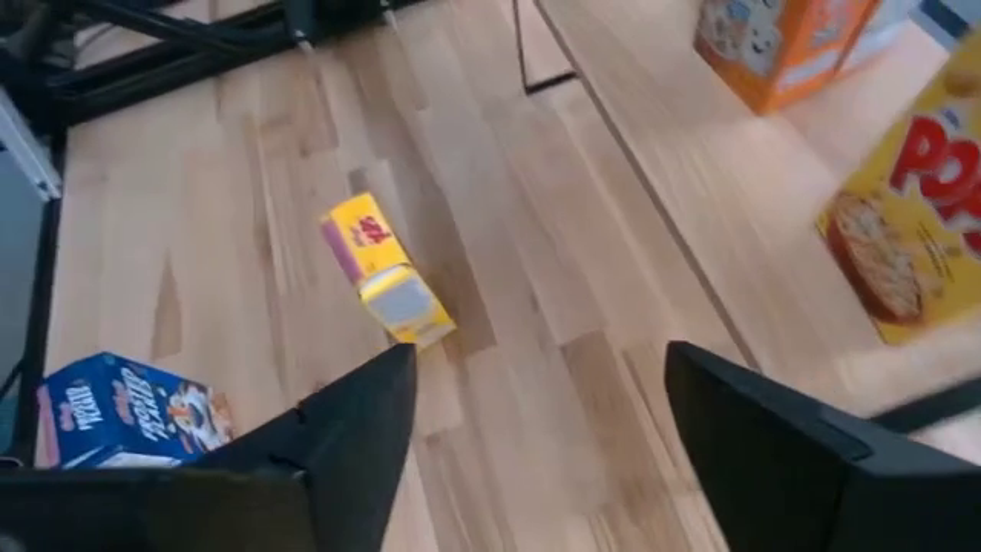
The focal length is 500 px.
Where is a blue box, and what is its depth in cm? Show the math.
Location: (131, 416)
Endpoints: (41, 412), (228, 407)
Apparent size = sqrt((228 - 41)^2 + (412 - 407)^2) = 187 px
Actual size ≈ 12.6 cm
Depth = focal length * actual size / apparent size = 500 * 12.6 / 187 = 33.7 cm
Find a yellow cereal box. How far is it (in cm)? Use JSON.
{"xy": [900, 220], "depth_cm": 20.1}
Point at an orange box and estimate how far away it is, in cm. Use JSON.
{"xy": [774, 43], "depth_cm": 25.1}
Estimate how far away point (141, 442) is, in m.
0.306
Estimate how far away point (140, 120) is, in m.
0.596
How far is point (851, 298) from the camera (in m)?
0.237
